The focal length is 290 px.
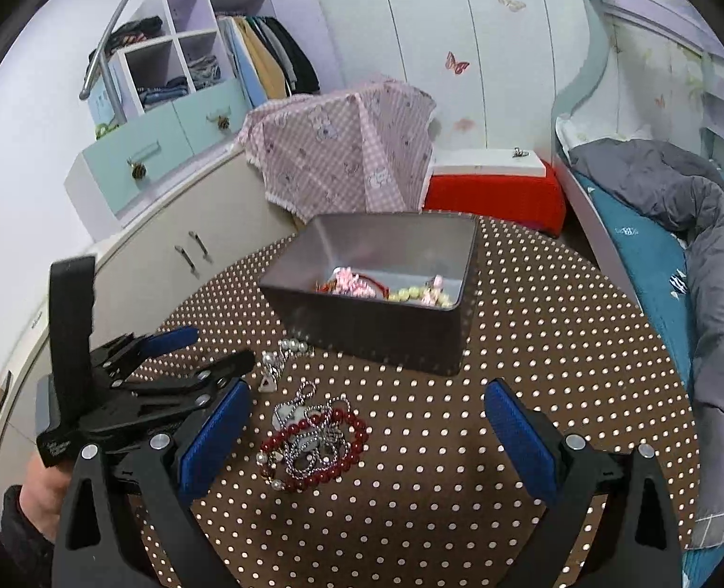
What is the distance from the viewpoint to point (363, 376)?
20.3cm

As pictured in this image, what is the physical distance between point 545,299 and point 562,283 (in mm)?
28

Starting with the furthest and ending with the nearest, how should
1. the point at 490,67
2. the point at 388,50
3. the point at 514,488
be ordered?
the point at 388,50
the point at 490,67
the point at 514,488

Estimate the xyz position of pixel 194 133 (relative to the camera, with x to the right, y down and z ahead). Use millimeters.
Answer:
(-595, -575, 798)

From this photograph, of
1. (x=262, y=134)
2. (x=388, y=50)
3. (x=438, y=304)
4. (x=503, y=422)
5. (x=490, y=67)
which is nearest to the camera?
(x=503, y=422)

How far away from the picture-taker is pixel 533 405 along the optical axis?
0.15 meters

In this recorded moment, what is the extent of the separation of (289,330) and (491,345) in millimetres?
157

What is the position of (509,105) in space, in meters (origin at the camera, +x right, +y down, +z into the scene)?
(0.745, -0.971, 1.127)

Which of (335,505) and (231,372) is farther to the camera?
(231,372)

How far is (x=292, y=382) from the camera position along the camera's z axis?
0.21 meters

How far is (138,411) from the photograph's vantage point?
0.343 feet

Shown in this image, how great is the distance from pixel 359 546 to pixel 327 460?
6.0cm

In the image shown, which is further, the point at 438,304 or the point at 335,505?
the point at 438,304

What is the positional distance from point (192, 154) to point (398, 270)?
3.145ft

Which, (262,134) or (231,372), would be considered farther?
(262,134)

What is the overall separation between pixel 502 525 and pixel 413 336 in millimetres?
126

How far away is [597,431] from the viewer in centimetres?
12.3

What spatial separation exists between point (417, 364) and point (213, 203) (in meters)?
0.91

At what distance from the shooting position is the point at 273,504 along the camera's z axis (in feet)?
0.47

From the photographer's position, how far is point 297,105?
3.013ft

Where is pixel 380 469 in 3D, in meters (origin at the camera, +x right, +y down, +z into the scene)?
(0.011, 0.104, 0.152)

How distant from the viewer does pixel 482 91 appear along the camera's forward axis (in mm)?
1130

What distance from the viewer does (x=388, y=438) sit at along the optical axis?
0.17 meters
